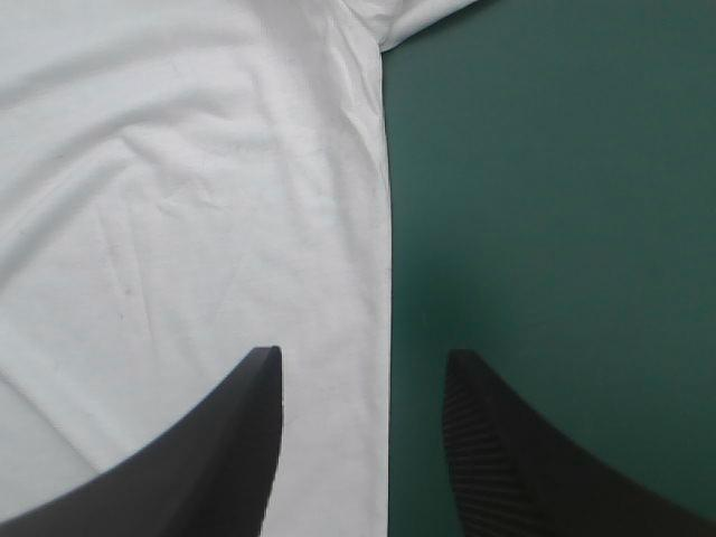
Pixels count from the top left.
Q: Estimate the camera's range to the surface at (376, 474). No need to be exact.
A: around 0.29 metres
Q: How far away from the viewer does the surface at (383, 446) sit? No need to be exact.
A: around 0.29 metres
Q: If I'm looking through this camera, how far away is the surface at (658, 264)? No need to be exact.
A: around 0.28 metres
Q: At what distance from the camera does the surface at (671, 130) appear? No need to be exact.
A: around 0.28 metres
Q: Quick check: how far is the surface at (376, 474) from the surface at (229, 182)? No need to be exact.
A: around 0.18 metres
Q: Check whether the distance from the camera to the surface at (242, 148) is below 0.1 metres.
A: no
